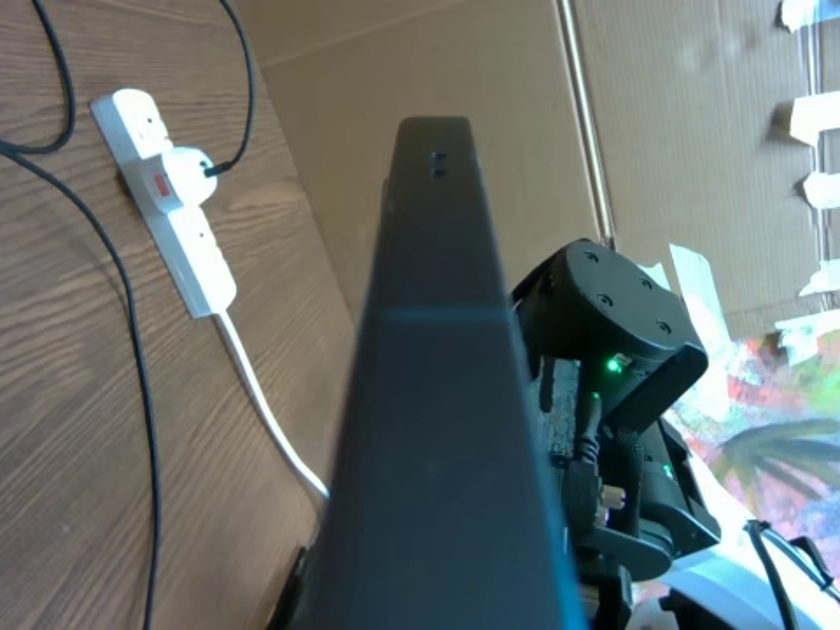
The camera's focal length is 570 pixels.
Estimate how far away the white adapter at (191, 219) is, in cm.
49.3
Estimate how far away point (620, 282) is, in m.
0.221
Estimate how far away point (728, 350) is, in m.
0.978
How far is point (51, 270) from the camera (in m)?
0.393
